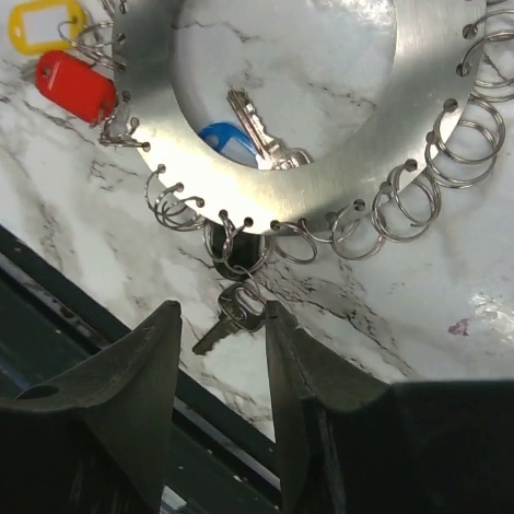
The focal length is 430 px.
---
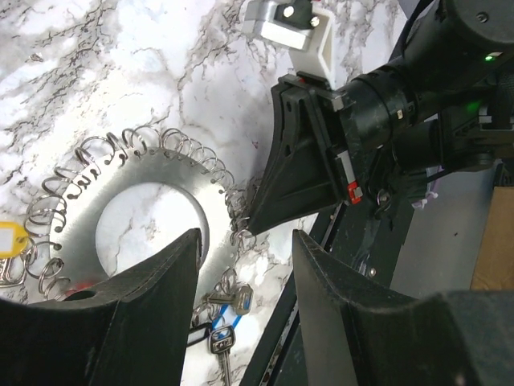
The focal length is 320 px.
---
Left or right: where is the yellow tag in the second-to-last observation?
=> left
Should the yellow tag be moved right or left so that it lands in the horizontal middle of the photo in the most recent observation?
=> right
